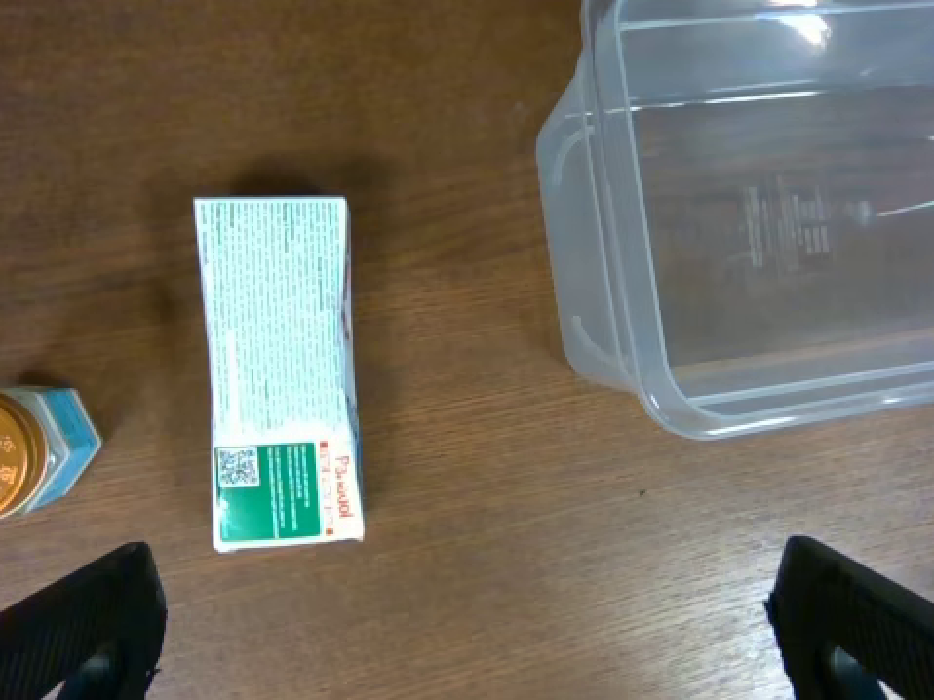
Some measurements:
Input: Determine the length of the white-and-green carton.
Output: approximately 0.117 metres
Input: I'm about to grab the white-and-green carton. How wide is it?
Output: approximately 0.046 metres
